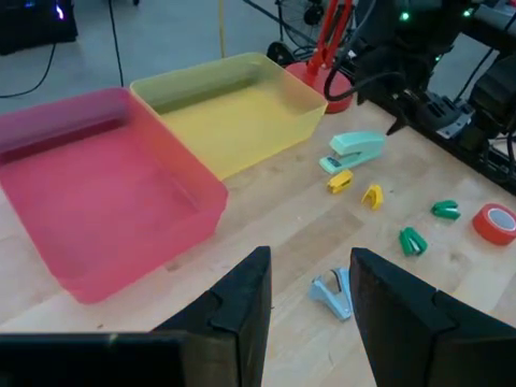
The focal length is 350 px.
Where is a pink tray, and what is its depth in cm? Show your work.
Position in the image: (116, 198)
Edges: (22, 221), (170, 134)
Size in the image = √((170 − 22)² + (221 − 134)²) = 172 px
Actual size ≈ 19.6 cm
Distance from the camera = focal length × actual size ÷ size in the image = 350 × 19.6 ÷ 172 = 39.9 cm
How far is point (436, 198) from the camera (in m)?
0.558
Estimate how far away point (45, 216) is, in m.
0.402
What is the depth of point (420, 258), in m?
0.466
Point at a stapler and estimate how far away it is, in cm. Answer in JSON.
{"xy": [355, 145], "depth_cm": 53.3}
